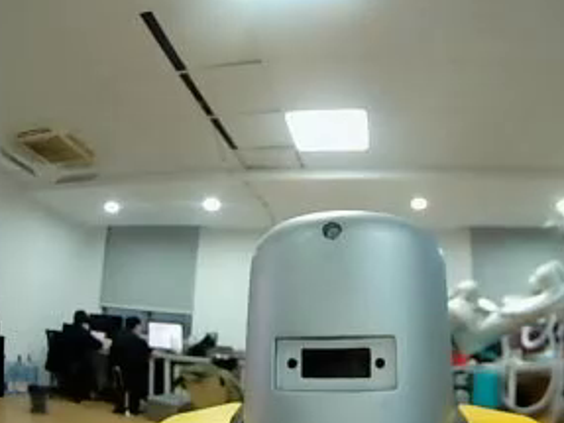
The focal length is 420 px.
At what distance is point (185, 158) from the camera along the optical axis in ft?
12.75

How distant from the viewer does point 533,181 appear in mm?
3588

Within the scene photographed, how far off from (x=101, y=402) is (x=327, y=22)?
4.83m

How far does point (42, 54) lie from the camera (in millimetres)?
2328

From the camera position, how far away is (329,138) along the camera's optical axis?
11.076 feet

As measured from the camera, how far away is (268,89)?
278.8cm

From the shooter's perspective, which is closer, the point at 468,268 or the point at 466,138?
the point at 466,138

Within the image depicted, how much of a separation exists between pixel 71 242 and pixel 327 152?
397.3 cm

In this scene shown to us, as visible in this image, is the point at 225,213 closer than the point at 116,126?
No

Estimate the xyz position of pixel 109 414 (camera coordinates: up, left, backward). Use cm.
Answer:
(-216.9, 201.5, -396.2)

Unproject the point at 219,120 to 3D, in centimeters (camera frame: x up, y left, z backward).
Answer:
(70.8, 50.9, -322.0)

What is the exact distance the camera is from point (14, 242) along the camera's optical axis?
4395mm

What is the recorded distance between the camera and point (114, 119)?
125.55 inches

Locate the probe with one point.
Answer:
(348, 396)

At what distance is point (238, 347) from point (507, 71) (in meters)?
4.22

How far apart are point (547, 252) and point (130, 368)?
17.709ft

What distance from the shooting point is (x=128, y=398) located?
4.33 meters

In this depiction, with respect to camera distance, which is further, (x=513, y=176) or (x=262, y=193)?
(x=262, y=193)
